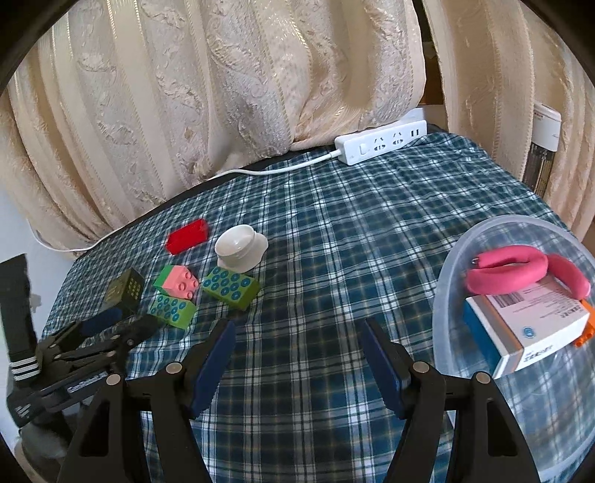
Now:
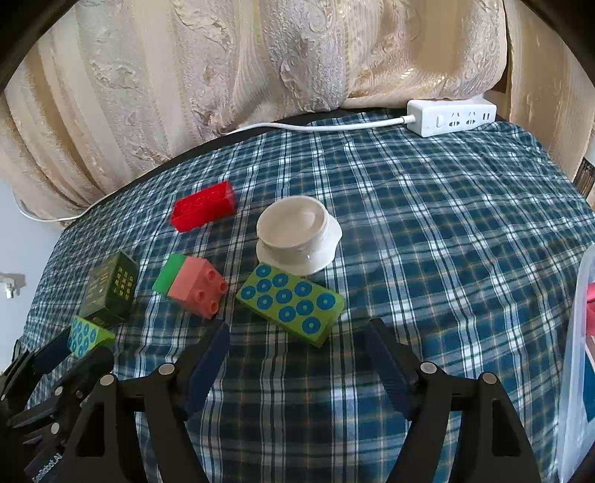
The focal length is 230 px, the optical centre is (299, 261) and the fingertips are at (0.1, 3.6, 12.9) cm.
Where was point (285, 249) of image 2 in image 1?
[227, 257]
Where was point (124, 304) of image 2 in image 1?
[134, 302]
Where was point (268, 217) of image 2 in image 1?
[222, 239]
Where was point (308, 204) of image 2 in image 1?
[244, 228]
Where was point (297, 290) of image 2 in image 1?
[232, 278]
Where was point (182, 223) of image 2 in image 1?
[173, 248]
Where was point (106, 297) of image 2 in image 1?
[122, 296]
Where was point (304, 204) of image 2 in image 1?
[242, 229]
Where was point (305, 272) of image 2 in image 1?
[242, 270]
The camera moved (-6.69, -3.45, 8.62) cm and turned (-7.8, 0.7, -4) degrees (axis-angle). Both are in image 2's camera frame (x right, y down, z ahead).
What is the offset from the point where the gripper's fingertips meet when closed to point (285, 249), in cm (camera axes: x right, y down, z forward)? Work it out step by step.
Match in image 1: (227, 257)
Lens distortion: small
Corrected for the turn = (227, 257) rotated by (7.8, -0.7, 4) degrees = (224, 220)
Shift in x = 224 − 285 = -61 px
Pixels from centre = 224 − 299 = -75 px
Depth = (focal length × move right − pixels from centre × move ahead) / shift = (230 × (-6.69) − (-75) × 8.62) / (-61) = (-1538.7 − (-646.5)) / (-61) = -892.2 / (-61) = 14.6 cm
Right of the camera = (x − centre x) × depth / focal length = (285 − 299) × 14.6 / 230 = -0.9 cm
Down from the camera = (y − centre y) × depth / focal length = (249 − 261) × 14.6 / 230 = -0.8 cm
From the fingertips = (right, down, depth) − fingertips = (-0.9, -0.8, 14.6) − (0.1, 3.6, 12.9) = (-1.0, -4.4, 1.7) cm
Between the fingers? no
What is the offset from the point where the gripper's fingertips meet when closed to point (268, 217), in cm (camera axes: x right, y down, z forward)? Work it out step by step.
Match in image 1: (222, 239)
Lens distortion: too large to triangulate
Depth ≈ 16.2 cm
Right of the camera = (x − centre x) × depth / focal length = (268 − 299) × 16.2 / 230 = -2.2 cm
Down from the camera = (y − centre y) × depth / focal length = (217 − 261) × 16.2 / 230 = -3.1 cm
From the fingertips = (right, down, depth) − fingertips = (-2.2, -3.1, 16.2) − (0.1, 3.6, 12.9) = (-2.3, -6.7, 3.3) cm
Between the fingers? no
